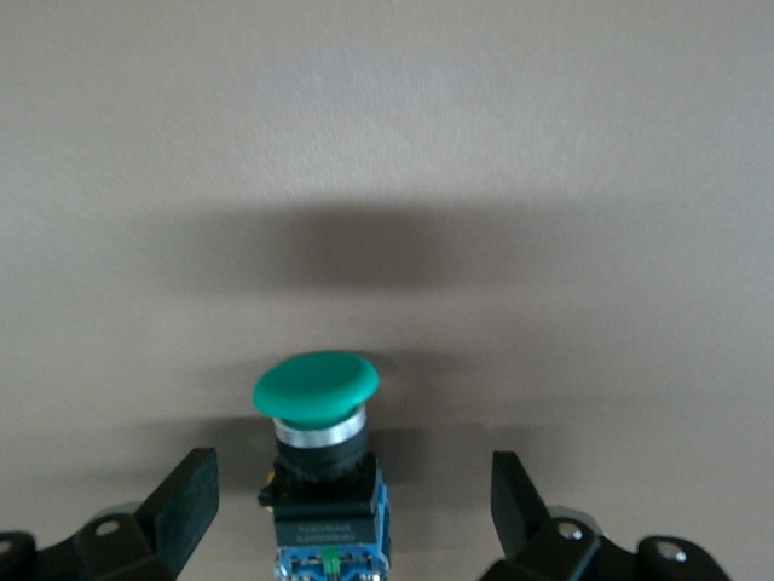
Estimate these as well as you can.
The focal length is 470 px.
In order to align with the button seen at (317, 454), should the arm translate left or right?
I'd say left.
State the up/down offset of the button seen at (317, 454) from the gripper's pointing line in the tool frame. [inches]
It's 0.5 inches up.
